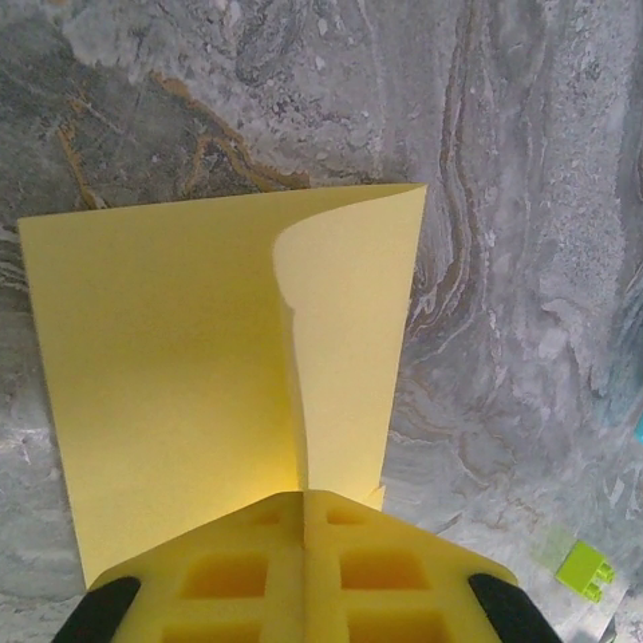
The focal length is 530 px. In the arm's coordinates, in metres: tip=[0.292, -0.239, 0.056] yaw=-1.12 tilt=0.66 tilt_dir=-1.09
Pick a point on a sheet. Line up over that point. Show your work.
Sheet: at (193, 363)
Spot straight below the gripper: (197, 421)
Gap right in the picture ≈ 0.000 m
Gap up in the picture ≈ 0.014 m
Picture right, in the arm's axes = (cos(yaw), sin(yaw)) = (cos(-1.12), sin(-1.12)) = (0.436, -0.900)
Picture up, in the arm's axes = (-sin(yaw), cos(yaw)) = (0.900, 0.436)
Move = gap right × picture right + gap up × picture up = 0.000 × (0.436, -0.900) + 0.014 × (0.900, 0.436) = (0.013, 0.006) m
Target = tip + move = (0.292, -0.239) + (0.013, 0.006) = (0.305, -0.233) m
Distance to move = √(0.013² + 0.006²) = 0.014 m
Lined up already (within 0.02 m)? 0.014 < 0.02, so yes
